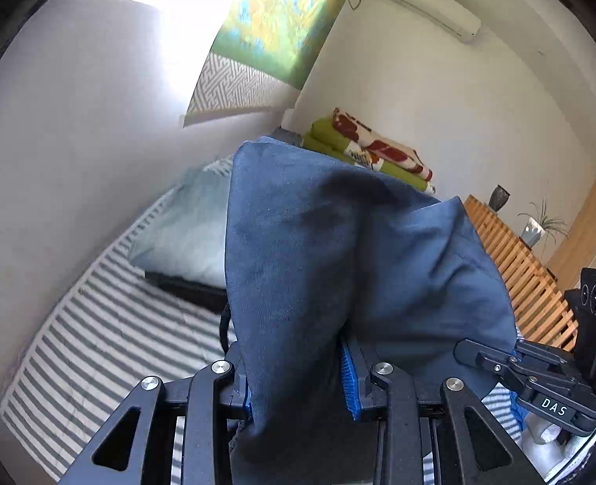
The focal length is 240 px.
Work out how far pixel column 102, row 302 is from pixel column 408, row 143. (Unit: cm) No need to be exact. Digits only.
194

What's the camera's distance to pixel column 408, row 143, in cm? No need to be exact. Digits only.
160

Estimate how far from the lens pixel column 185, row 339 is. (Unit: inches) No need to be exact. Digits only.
12

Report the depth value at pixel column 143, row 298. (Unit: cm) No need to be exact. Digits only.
32

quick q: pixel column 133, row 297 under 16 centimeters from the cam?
No

